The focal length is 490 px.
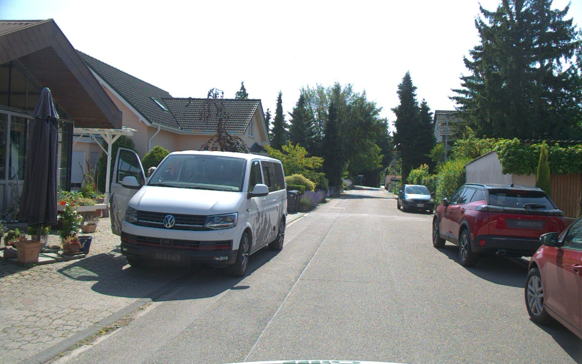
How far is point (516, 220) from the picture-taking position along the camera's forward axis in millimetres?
8678

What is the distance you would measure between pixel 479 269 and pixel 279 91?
130 feet

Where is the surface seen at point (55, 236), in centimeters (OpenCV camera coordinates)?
(-481, 109, 981)

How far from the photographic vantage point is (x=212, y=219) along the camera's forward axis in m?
7.04

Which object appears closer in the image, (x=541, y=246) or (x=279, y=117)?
(x=541, y=246)

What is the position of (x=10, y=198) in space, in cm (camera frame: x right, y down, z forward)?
(-712, 46, 1220)

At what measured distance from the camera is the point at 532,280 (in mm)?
5908

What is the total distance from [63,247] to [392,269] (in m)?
5.48

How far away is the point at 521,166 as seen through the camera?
44.5 ft

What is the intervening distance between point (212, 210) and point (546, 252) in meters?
4.31

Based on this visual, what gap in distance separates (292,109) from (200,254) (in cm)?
3944

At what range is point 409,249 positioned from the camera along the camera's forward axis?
1057 centimetres

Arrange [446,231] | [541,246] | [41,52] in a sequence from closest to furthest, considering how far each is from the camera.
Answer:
[541,246], [446,231], [41,52]

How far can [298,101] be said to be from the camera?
4837cm

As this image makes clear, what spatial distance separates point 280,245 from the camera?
34.4 ft

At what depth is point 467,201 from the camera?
30.9 ft

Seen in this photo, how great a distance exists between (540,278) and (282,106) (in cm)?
4226

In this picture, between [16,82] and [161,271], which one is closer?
[161,271]

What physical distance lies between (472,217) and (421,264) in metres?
1.39

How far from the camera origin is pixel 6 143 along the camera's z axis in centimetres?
1198

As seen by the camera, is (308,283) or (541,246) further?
(308,283)

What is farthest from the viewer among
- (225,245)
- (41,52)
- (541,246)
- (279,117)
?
(279,117)

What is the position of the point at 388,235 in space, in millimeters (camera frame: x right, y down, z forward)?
(2516, 1452, 13309)
